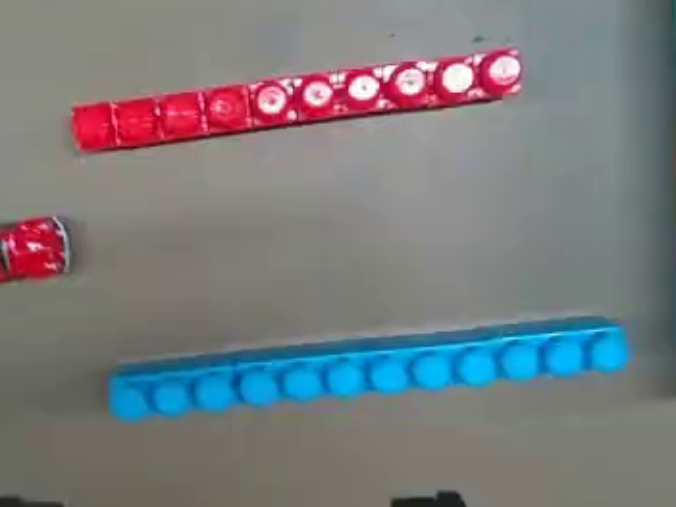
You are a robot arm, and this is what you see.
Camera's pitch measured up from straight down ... 9°
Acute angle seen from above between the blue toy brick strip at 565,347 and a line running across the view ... 5°
